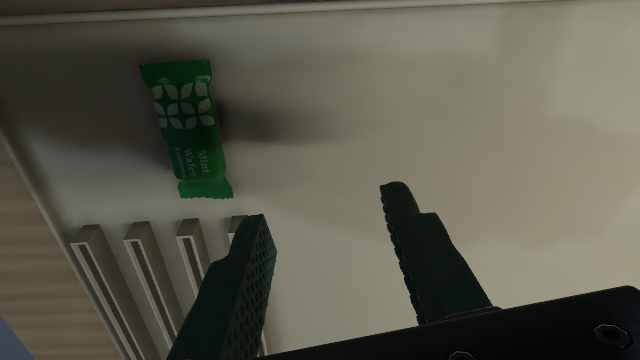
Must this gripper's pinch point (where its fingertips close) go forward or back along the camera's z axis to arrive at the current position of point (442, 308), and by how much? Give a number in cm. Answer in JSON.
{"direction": "back", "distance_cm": 7.2}

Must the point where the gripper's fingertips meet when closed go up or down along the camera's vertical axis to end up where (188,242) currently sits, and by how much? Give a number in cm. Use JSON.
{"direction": "down", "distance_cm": 2.6}

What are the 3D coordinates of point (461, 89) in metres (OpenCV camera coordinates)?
(0.081, -0.052, 0.210)

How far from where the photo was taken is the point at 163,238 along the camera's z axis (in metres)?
0.26

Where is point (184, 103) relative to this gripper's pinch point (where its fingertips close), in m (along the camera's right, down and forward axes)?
(-0.073, -0.056, 0.039)

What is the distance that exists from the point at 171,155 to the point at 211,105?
3.8 centimetres

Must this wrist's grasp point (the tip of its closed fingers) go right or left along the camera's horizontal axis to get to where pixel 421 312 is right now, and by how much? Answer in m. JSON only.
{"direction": "right", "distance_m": 0.020}

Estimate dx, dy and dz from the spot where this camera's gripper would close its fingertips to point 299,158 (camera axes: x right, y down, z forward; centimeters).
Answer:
(-1.5, -3.0, 7.6)

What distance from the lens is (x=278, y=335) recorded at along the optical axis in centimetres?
32.1

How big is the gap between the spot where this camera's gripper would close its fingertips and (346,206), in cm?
10.0

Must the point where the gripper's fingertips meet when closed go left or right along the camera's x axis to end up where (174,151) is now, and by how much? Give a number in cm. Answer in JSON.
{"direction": "left", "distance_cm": 8.4}

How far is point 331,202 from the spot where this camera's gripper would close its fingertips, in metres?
0.10

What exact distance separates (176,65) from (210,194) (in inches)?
3.15

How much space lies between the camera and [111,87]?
0.650ft

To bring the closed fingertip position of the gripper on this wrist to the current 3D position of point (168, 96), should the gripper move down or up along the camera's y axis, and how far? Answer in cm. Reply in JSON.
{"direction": "up", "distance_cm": 6.0}

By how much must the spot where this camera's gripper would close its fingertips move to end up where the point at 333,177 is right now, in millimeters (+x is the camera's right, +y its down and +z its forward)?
(6, -18, 85)

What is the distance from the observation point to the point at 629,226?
0.904ft

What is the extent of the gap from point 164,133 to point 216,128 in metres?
0.03

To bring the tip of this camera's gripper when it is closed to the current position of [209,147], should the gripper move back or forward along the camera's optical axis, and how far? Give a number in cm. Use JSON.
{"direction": "forward", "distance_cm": 5.4}

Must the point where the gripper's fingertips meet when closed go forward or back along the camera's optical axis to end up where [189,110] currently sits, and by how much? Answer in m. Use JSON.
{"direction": "forward", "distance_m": 0.041}
